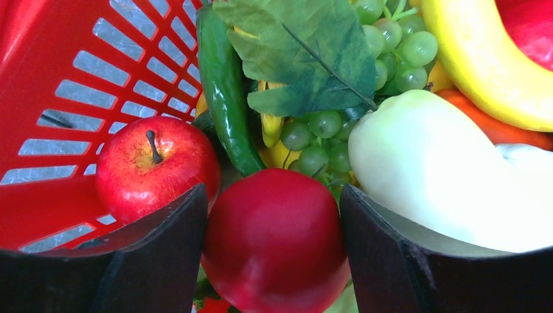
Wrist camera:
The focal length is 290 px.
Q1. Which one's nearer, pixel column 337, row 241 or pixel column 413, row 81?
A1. pixel column 337, row 241

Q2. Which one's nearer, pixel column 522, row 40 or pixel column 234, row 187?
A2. pixel column 234, row 187

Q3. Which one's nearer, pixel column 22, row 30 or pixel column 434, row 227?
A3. pixel column 22, row 30

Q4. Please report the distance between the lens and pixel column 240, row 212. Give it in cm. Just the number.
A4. 12.0

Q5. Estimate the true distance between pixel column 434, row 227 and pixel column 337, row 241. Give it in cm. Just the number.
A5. 4.5

